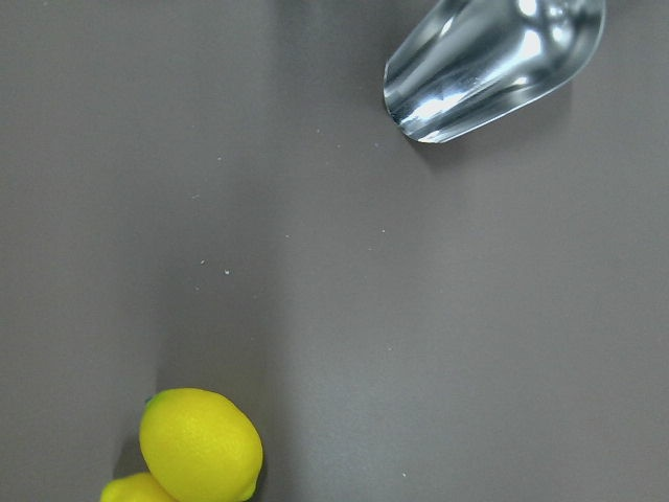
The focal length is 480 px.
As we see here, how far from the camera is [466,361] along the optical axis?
355 mm

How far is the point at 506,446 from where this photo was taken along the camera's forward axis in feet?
1.170

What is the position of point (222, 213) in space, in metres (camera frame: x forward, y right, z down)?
(0.354, -0.083, -0.026)

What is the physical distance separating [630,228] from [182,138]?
33.4 centimetres

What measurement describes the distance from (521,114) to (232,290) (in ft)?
0.808

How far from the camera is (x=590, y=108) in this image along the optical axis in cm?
35.1

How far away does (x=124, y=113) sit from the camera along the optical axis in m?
0.353

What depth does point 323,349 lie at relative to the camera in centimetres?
35.6

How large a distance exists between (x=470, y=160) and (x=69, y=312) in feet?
1.033

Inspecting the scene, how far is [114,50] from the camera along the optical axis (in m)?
0.352

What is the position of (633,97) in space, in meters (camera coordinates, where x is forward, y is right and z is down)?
(0.351, 0.217, -0.110)

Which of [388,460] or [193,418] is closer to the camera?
[193,418]

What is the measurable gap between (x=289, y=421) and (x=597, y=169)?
0.956 feet

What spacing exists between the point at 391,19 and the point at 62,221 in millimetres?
282

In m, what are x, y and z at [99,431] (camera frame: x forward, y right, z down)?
(0.357, -0.175, 0.135)

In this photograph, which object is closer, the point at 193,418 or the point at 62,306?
the point at 193,418

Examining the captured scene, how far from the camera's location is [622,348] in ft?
1.163

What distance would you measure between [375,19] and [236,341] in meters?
0.256

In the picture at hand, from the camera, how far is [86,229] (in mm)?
354

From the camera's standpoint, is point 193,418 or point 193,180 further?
point 193,180

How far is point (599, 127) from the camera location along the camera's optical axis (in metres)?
0.351
